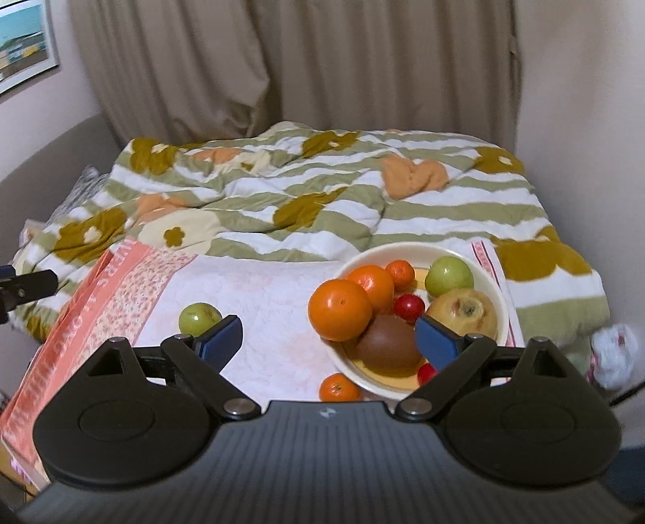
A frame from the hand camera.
is the small orange fruit @ (339, 308) thinner than 1 in across
(Y/N) N
which is deeper the small orange fruit @ (339, 308) or the bowl The bowl is further.
